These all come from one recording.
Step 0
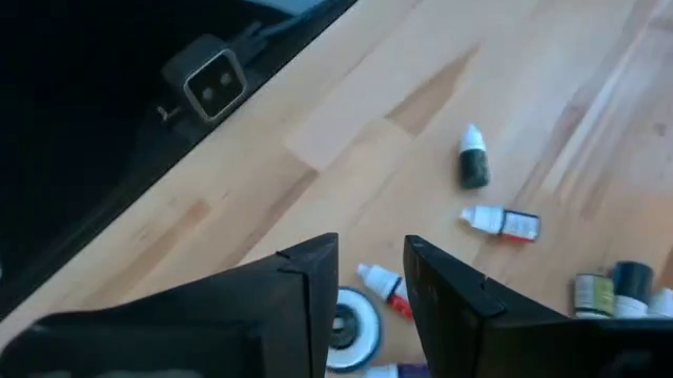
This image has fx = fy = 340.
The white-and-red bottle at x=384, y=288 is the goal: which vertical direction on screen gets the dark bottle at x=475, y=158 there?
down
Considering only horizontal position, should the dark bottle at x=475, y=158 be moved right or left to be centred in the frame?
left
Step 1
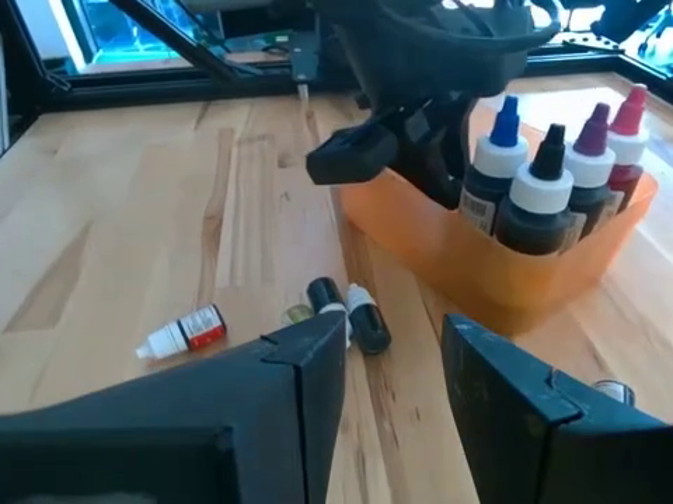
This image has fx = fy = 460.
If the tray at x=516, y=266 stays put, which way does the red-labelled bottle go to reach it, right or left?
right
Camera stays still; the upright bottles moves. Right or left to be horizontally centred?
left
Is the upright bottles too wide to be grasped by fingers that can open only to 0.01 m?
yes
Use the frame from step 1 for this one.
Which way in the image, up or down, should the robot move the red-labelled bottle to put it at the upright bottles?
up
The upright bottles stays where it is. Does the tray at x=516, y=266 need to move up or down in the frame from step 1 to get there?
up
